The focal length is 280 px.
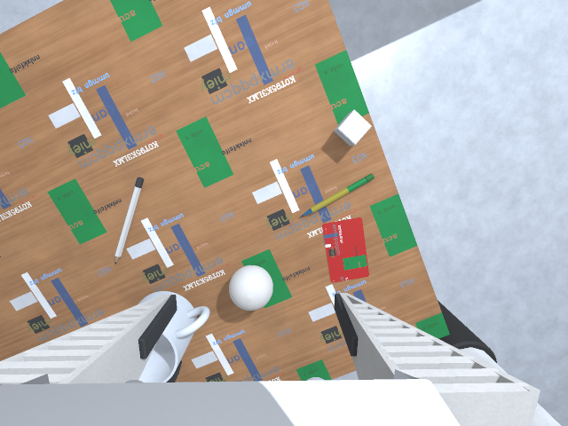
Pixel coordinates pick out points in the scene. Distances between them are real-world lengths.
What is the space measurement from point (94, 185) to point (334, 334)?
0.385 m

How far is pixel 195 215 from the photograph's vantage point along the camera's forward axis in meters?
0.371

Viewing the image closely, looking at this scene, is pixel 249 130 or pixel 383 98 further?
pixel 383 98

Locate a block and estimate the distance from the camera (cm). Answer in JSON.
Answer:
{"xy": [352, 128], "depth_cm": 32.3}

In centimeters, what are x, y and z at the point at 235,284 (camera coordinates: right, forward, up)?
(-5.9, 34.0, -8.7)

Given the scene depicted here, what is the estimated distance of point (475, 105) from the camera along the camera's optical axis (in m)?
0.944

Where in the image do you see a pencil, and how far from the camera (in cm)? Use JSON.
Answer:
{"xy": [129, 217], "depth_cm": 36.3}

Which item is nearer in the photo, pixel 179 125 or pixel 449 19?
pixel 179 125

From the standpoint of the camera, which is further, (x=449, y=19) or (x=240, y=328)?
(x=449, y=19)

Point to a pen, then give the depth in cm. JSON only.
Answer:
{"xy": [339, 194], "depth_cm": 35.9}

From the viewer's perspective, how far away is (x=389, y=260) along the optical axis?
15.17 inches

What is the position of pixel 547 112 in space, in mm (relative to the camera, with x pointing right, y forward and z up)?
(894, 950, 342)

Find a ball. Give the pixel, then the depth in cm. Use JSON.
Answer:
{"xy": [250, 287], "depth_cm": 33.4}

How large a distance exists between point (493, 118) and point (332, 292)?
95.9cm

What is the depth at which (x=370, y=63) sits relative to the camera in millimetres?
916

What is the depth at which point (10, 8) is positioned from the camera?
0.876m

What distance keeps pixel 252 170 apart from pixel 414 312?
30.5 cm

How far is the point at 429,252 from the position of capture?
1.047 metres

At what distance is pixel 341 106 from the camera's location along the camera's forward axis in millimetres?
345

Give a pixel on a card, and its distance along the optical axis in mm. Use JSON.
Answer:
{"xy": [345, 249], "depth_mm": 381}

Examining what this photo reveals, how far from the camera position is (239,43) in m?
0.330

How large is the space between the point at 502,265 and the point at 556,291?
0.251 metres
